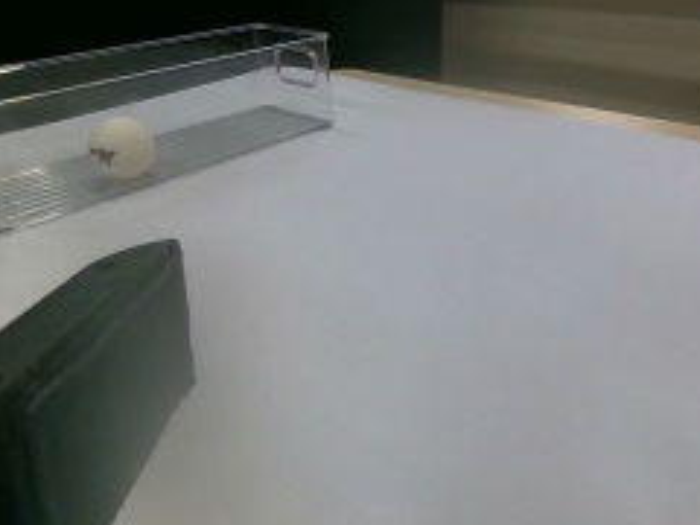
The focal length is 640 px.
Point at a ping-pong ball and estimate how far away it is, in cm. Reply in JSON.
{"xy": [121, 138], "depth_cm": 38.5}
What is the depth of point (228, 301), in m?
0.287
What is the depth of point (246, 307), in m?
0.281
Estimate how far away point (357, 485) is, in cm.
19.1
